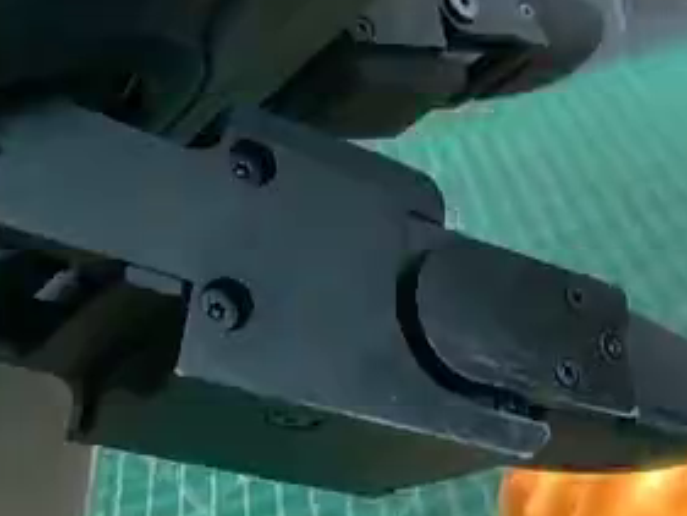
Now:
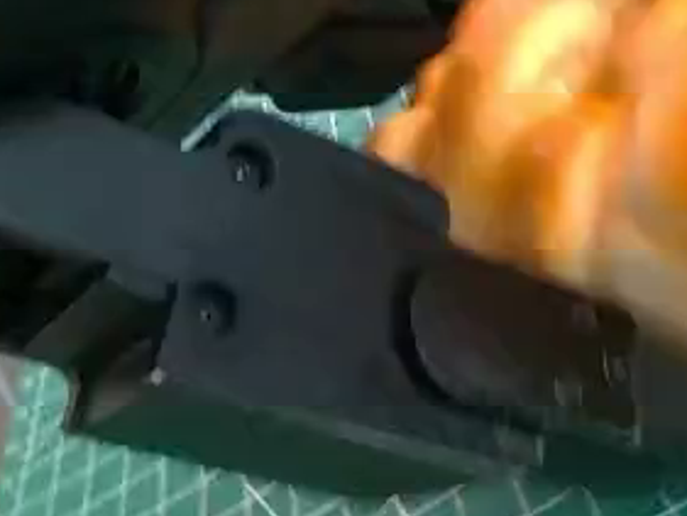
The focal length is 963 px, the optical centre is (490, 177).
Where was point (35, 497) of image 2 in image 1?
out of view
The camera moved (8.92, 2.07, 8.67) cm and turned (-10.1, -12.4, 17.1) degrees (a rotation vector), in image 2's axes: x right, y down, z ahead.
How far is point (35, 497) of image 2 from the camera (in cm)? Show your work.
Match in image 1: out of view, so can't triangulate
Estimated depth ≈ 20.0 cm
